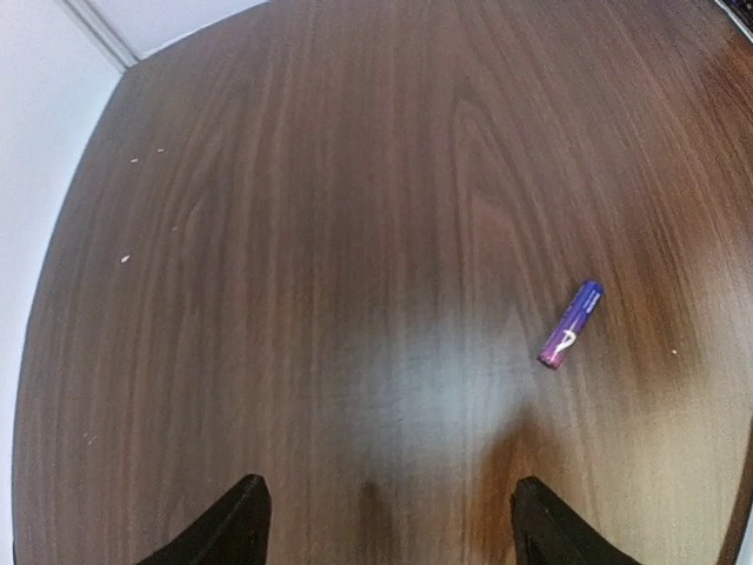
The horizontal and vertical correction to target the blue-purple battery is 8 cm right and 2 cm up.
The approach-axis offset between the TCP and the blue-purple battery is 8 cm.
